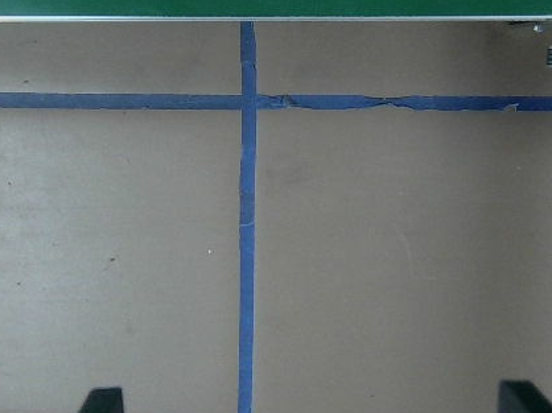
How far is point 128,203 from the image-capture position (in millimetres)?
416

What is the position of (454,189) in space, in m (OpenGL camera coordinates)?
(0.124, 0.012, -0.424)

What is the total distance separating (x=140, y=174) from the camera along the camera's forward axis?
412mm

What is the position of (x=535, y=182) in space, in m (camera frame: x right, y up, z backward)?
(0.180, 0.017, -0.426)

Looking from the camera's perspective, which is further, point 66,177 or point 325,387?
point 325,387

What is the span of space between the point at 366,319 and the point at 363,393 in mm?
57

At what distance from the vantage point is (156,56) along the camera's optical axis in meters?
0.395

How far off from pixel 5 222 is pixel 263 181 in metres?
0.178

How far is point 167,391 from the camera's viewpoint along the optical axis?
1.472 ft

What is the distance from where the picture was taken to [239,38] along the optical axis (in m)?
0.395

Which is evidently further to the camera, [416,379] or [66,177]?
[416,379]

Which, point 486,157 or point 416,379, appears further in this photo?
point 416,379

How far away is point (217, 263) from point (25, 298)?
136 millimetres

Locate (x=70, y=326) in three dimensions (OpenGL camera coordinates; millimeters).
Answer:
(-145, -85, -434)

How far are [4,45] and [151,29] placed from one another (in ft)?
0.314

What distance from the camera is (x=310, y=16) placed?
324 mm

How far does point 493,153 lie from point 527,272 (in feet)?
0.298

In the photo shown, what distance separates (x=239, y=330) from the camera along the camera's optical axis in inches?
17.35

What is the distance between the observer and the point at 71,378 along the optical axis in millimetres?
443

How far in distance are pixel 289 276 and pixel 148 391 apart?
133 mm

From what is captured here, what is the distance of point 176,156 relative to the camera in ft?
1.346
